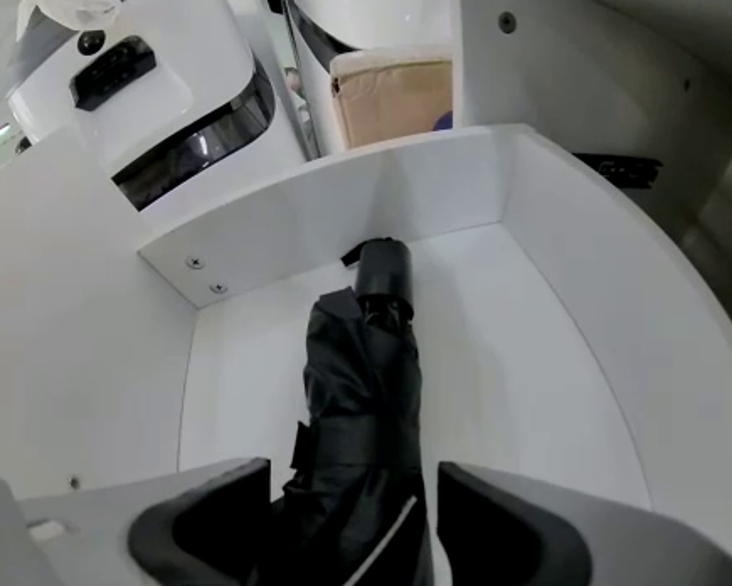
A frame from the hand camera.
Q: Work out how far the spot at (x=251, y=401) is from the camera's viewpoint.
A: Roughly 16.3 cm from the viewpoint.
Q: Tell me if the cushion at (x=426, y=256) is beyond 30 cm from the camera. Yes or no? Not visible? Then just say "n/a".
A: n/a
